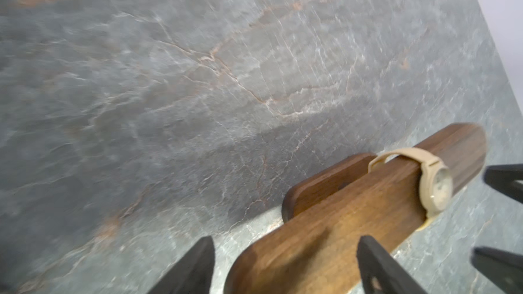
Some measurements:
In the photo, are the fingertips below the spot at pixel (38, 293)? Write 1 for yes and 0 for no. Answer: 0
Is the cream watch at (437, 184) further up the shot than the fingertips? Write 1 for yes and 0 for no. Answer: 1
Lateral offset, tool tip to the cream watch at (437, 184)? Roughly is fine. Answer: 11 cm to the right
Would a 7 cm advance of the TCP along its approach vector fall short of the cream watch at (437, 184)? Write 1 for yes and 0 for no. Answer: 0
